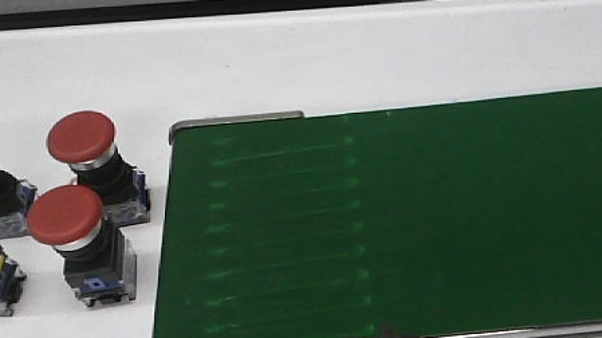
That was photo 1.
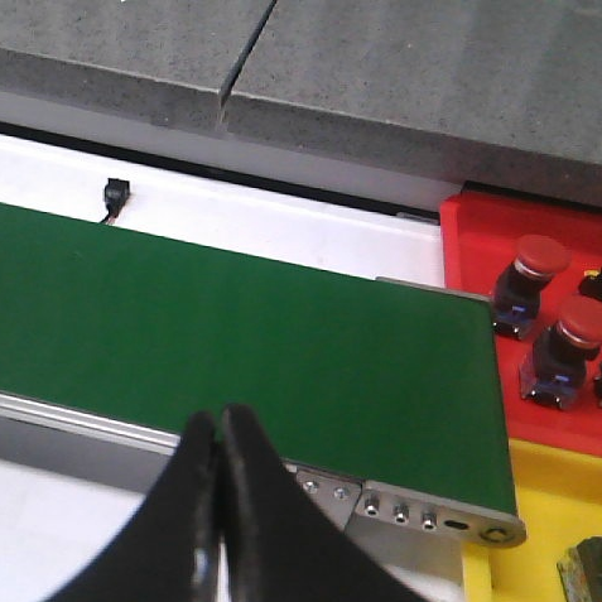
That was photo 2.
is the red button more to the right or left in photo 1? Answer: Left.
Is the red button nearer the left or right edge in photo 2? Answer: Right.
